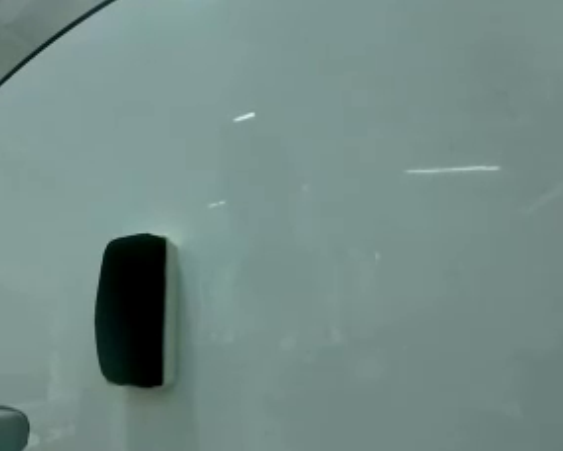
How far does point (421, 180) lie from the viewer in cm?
21.1

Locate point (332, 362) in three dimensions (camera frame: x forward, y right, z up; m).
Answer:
(0.172, 0.034, -0.078)

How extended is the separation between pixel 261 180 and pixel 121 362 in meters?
0.162

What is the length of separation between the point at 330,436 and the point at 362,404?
26mm

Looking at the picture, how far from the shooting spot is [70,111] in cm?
32.2

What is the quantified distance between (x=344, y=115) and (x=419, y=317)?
14.7cm

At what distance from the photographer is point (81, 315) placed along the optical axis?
20.8 cm

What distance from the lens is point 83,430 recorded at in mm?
166

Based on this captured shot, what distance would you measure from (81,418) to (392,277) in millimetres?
257

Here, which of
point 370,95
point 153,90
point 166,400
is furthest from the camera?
point 153,90

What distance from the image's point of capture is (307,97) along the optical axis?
0.252 metres

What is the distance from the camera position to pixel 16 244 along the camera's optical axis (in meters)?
0.260

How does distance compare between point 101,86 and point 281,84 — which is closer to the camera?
point 281,84

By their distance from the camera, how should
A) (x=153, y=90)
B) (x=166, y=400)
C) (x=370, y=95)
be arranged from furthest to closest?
1. (x=153, y=90)
2. (x=370, y=95)
3. (x=166, y=400)

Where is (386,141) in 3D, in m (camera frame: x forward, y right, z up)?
(0.226, 0.073, 0.059)

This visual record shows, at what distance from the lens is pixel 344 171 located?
221 mm

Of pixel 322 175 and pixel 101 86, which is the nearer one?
pixel 322 175

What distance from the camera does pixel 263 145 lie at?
0.788 ft

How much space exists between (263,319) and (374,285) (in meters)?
0.070

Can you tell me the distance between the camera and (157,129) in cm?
27.0

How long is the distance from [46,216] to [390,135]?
326 mm

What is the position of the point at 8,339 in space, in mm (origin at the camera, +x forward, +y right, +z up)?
(213, -286, -106)

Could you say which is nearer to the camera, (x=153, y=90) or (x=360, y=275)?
(x=360, y=275)
